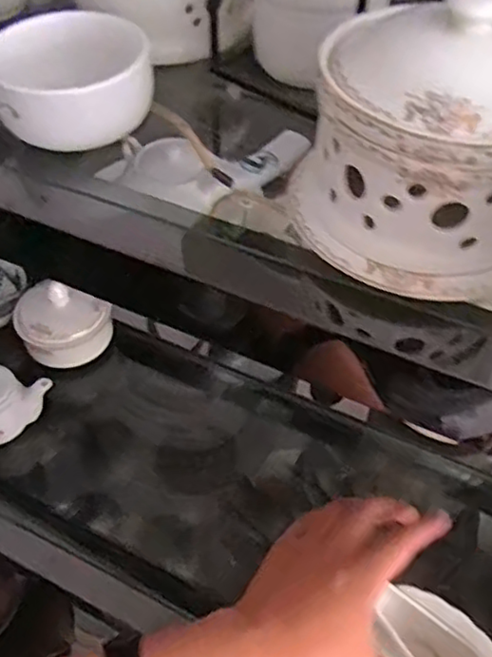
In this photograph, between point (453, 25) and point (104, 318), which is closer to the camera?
point (453, 25)

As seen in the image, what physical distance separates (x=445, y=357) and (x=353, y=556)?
0.157m

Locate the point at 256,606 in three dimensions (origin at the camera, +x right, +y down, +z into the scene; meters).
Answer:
(0.007, 0.185, 0.440)

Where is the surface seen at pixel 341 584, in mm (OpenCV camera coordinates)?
(62, 168, 437)

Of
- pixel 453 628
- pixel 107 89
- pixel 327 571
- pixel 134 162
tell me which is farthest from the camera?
pixel 134 162

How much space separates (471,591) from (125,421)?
528 mm

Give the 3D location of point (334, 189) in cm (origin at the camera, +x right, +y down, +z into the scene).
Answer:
(4.3, -6.8, 32.8)

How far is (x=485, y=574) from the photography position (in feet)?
2.916

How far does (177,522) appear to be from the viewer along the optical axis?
3.584 feet

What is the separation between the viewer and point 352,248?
1.087 ft

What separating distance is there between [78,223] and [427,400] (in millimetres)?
508

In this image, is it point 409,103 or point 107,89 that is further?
point 107,89

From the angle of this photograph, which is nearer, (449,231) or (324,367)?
(449,231)

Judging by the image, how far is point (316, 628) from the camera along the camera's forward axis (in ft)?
1.411

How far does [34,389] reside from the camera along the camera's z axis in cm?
65.7

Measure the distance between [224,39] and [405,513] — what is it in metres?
0.370

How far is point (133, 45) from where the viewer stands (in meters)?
0.397

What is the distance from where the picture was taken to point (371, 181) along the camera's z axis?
304 millimetres

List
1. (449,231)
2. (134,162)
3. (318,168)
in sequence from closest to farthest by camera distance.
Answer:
(449,231)
(318,168)
(134,162)

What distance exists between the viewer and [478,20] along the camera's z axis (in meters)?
0.288

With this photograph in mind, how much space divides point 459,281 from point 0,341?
0.571 meters

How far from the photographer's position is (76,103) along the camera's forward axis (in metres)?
0.373

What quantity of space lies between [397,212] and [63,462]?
0.828 m
